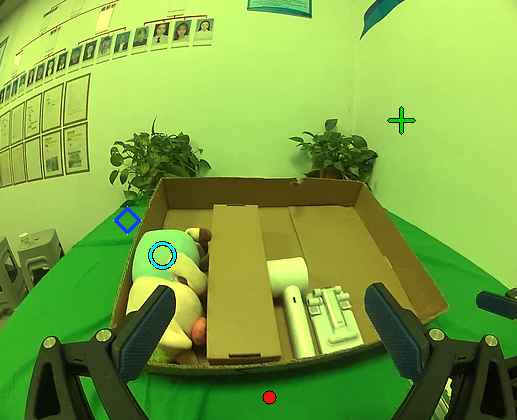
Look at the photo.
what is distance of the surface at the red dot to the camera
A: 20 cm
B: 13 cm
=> A: 20 cm
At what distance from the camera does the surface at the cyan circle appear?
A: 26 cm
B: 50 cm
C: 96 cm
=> A: 26 cm
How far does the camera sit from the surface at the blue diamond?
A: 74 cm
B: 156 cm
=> A: 74 cm
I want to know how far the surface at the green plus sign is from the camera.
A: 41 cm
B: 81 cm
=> B: 81 cm
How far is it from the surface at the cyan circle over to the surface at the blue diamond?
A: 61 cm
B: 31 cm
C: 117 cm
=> A: 61 cm
